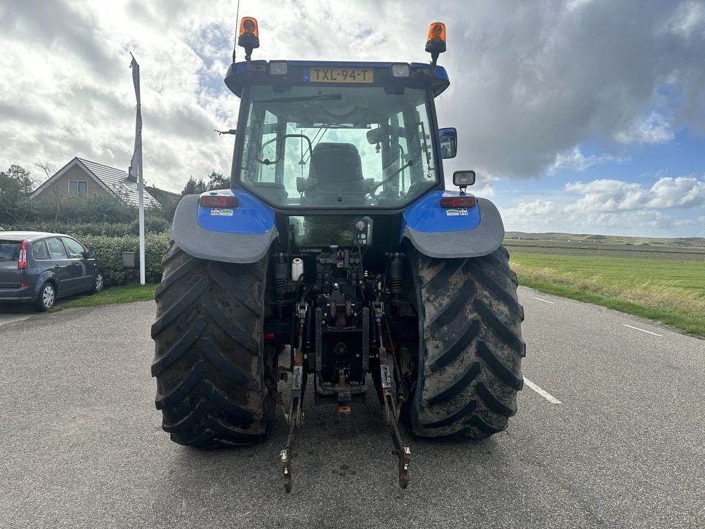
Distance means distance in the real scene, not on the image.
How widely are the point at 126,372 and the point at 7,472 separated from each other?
2.07 metres

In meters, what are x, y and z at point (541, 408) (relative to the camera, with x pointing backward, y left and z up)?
(-3.78, -1.68, -1.28)

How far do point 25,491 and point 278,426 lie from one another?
151 centimetres

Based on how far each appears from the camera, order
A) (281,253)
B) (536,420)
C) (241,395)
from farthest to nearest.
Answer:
(536,420), (281,253), (241,395)

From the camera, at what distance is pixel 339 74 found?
2975 millimetres

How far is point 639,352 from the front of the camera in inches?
239

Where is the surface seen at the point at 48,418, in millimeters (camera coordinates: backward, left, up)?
(-3471, 2478, -1254)

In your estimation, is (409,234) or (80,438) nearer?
(409,234)

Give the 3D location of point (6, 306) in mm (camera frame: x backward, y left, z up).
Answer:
(-8547, 6946, -850)

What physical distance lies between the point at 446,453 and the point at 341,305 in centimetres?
121

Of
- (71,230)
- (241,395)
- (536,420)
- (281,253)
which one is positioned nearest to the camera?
(241,395)

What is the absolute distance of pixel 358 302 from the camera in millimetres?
2844

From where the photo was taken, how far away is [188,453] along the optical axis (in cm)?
284

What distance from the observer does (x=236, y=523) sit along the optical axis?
2158 millimetres

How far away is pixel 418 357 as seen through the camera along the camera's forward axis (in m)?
2.82

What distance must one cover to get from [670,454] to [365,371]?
89.8 inches

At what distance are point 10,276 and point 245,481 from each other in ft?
25.3

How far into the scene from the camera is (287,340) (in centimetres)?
287

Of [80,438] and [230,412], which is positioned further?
[80,438]

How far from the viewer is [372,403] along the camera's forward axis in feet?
12.0

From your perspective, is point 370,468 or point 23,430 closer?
point 370,468

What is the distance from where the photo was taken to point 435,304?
98.5 inches

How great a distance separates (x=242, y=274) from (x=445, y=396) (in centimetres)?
139
